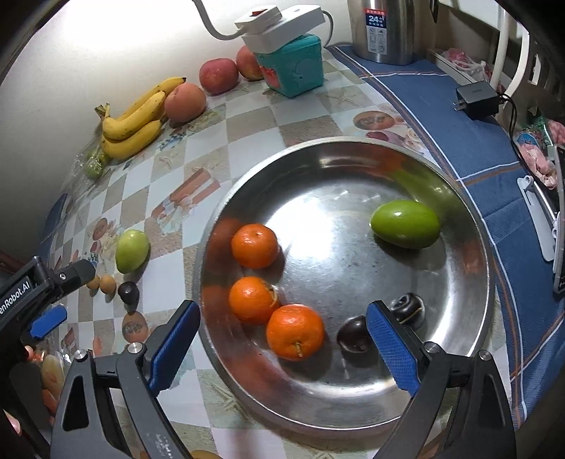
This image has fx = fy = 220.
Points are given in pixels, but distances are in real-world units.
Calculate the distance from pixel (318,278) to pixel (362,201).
~3.1 in
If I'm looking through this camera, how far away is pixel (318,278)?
~6.7 in
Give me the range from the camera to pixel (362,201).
~7.2 in
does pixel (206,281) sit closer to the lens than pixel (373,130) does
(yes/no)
yes
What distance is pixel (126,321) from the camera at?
~7.9 in
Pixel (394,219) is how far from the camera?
~5.6 in
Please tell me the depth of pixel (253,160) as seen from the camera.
~9.0 in
